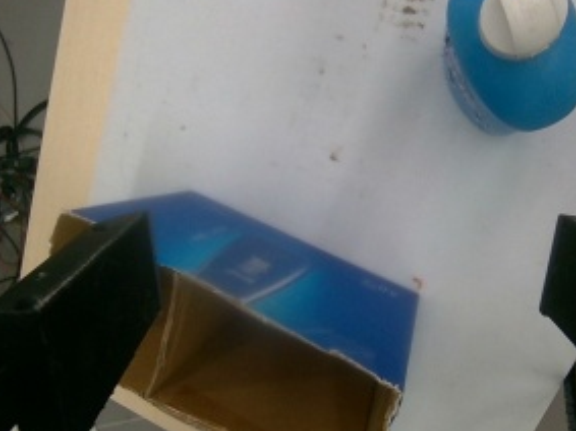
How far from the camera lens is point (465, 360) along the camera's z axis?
0.391 metres

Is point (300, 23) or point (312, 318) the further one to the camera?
point (300, 23)

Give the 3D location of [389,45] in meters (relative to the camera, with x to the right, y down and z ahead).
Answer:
(0.086, -0.143, 0.367)

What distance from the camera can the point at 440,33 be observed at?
35.3cm

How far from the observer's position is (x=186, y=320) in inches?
12.18

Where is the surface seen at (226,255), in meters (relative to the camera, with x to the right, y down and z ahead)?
(-0.045, 0.029, 0.328)

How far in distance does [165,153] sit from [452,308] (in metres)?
0.315

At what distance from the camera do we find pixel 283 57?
399mm

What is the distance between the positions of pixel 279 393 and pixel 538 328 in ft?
0.738

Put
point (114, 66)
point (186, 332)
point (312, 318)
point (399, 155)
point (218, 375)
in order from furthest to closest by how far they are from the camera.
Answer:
point (114, 66)
point (399, 155)
point (218, 375)
point (186, 332)
point (312, 318)

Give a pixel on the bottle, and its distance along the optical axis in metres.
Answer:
[513,51], 0.177 metres

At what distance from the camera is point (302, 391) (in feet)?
1.179

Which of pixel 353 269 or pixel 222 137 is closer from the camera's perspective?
pixel 353 269

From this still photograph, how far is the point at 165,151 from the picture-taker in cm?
45.4

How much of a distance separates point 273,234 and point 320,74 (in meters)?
0.151

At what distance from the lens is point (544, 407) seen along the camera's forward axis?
375 millimetres

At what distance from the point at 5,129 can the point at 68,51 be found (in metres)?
1.166

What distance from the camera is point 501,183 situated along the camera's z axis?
14.03 inches

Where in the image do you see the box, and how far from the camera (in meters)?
(271, 348), 0.399 meters
